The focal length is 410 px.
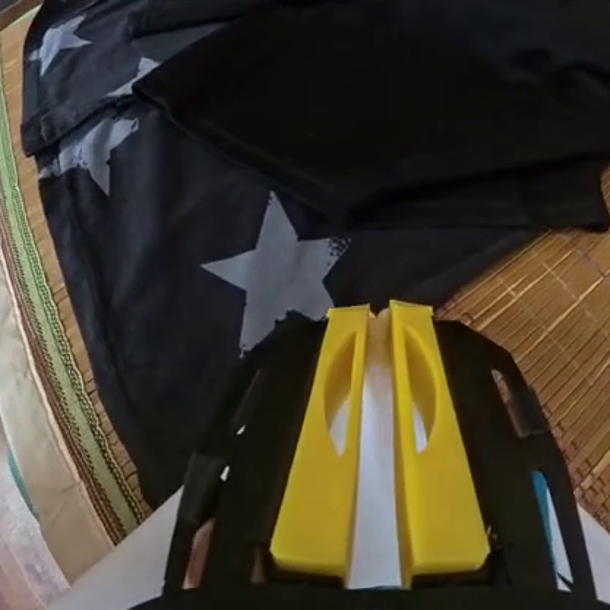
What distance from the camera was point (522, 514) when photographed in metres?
0.058

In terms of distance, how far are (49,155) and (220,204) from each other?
14.0 cm

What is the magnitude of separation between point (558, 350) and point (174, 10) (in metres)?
0.391

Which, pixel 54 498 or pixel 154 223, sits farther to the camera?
pixel 154 223

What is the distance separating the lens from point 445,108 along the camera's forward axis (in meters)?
0.225

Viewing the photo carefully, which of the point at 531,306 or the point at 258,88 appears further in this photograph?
the point at 258,88

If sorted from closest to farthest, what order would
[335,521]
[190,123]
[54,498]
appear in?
[335,521] → [54,498] → [190,123]

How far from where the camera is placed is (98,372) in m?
0.193

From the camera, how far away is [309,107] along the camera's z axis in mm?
235

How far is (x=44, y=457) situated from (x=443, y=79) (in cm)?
32.0

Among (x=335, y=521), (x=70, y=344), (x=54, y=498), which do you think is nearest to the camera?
(x=335, y=521)

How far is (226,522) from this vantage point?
0.065 metres

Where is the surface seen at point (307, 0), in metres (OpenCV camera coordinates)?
(-0.007, -0.244, 0.281)

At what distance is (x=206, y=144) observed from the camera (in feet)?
0.780

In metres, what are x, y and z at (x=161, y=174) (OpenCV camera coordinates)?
(-0.086, -0.076, 0.233)

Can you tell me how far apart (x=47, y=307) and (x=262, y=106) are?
0.172 metres

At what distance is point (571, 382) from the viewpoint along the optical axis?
171mm

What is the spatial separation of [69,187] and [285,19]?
0.639ft

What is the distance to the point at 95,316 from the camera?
0.205 m

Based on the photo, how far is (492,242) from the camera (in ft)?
0.662

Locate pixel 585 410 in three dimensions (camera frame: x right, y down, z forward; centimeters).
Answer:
(13.6, 5.2, 16.5)

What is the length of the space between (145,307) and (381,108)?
17.4 centimetres

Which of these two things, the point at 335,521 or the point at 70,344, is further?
the point at 70,344
